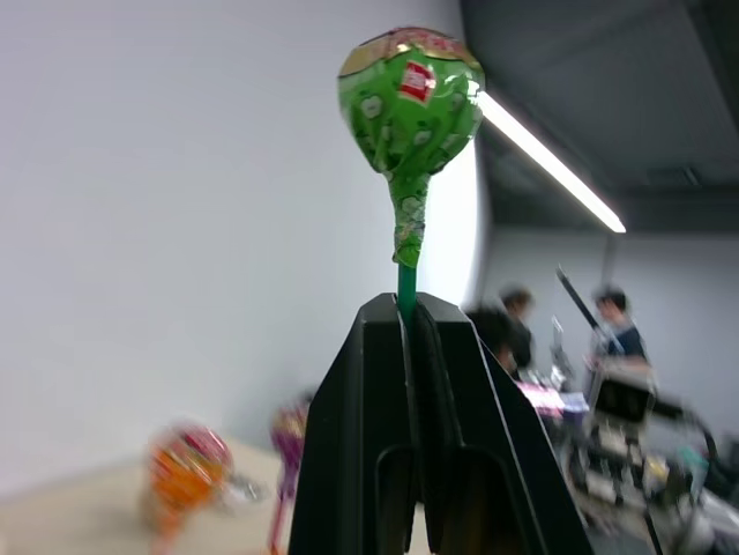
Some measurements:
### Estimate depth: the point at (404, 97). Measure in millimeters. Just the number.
96

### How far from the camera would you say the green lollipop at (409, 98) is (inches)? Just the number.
3.8

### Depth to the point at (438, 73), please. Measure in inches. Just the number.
3.9

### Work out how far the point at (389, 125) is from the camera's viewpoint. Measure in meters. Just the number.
0.097

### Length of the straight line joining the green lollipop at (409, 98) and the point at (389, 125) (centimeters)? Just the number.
0.7

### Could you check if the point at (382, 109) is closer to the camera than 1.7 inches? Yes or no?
no

